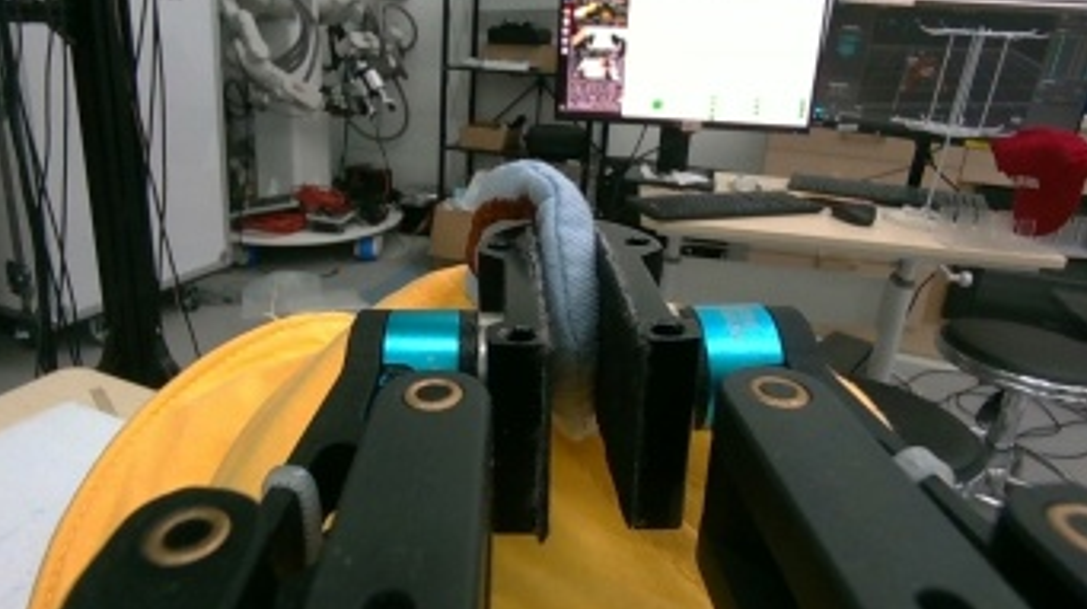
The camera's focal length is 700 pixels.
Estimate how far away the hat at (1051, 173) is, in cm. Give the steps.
Physical size ≈ 18.2 cm
Edges: (1037, 128), (1066, 219)
Apparent size = √((1066 - 1037)² + (219 - 128)²) = 96 px
Depth = focal length × physical size / apparent size = 700 × 18.2 / 96 = 132.7 cm
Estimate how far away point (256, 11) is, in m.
2.774
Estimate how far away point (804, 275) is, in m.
1.874
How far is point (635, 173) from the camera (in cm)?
180.5
